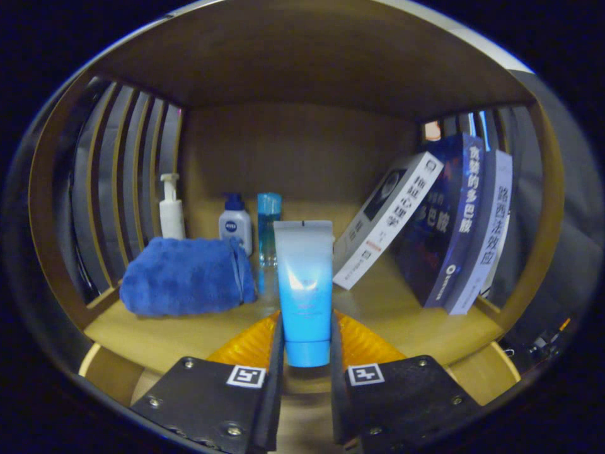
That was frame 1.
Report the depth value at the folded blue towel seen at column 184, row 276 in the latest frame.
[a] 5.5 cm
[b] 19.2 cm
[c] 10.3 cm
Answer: b
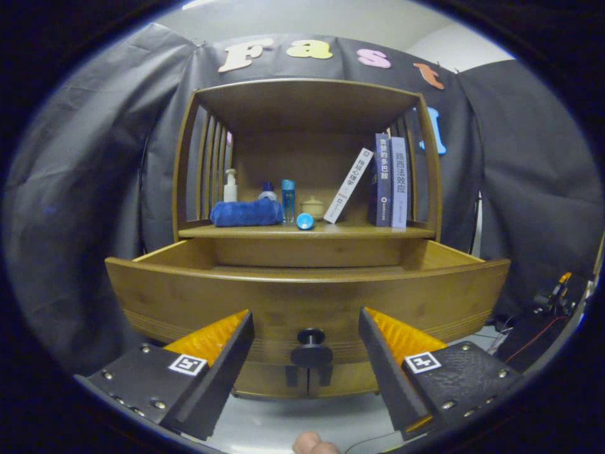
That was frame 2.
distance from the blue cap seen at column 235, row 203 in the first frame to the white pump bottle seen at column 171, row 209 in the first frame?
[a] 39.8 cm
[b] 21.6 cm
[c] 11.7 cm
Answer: c
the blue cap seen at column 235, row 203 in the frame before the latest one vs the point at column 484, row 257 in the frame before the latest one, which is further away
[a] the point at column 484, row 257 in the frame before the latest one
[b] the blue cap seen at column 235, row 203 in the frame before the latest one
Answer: b
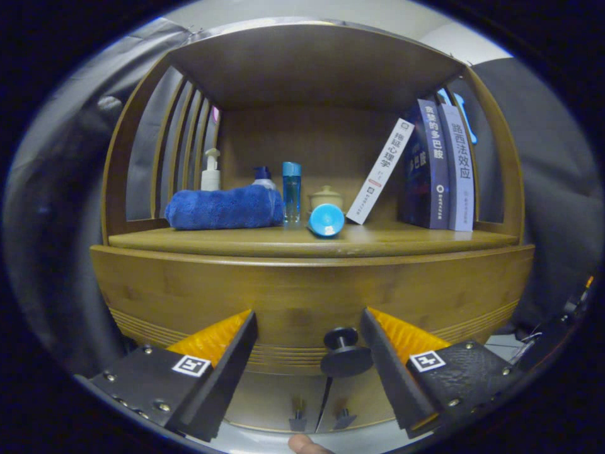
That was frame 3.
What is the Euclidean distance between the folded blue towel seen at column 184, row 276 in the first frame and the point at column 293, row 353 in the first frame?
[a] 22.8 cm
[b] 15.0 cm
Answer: b
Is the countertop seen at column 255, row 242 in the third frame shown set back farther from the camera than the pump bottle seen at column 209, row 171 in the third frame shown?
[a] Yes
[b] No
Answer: b
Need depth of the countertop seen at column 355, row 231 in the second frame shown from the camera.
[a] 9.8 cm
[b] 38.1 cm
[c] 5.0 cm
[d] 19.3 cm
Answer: b
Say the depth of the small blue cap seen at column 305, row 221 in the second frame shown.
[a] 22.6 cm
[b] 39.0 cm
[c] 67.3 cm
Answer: b
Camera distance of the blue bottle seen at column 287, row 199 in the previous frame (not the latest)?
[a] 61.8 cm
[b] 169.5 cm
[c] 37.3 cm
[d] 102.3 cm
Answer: a
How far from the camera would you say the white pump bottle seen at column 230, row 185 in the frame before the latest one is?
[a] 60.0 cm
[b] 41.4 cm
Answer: a
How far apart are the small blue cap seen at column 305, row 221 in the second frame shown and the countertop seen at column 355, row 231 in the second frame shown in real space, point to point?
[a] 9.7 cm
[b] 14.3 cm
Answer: a
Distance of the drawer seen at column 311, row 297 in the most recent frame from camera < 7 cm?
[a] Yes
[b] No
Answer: b
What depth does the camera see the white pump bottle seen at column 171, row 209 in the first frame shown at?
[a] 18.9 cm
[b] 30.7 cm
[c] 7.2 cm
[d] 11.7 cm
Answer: b
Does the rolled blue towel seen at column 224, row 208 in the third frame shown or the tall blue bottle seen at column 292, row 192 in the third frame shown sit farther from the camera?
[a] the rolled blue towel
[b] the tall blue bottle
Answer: b
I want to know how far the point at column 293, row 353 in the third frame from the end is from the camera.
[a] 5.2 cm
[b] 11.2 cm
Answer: b
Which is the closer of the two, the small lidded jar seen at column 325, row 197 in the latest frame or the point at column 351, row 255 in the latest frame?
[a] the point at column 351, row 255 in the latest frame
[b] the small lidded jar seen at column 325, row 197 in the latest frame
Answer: a
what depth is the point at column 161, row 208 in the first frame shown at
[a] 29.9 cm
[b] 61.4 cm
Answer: a
